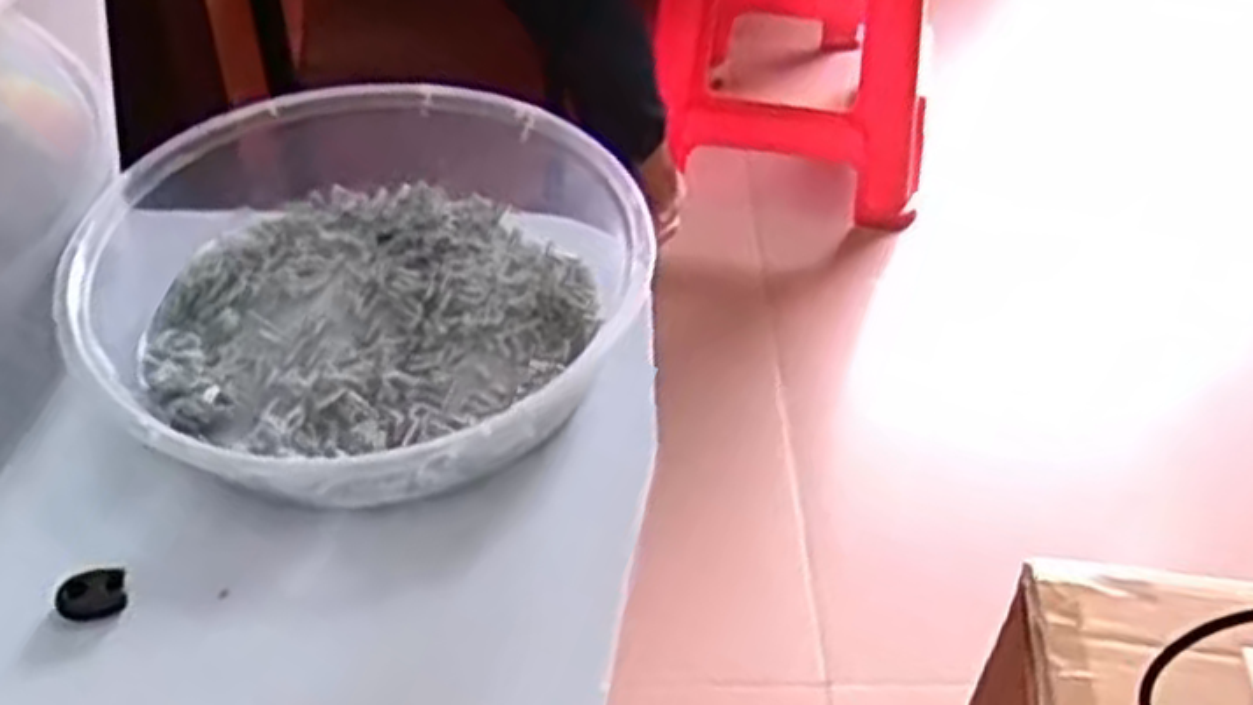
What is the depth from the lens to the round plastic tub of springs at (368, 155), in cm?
42.7
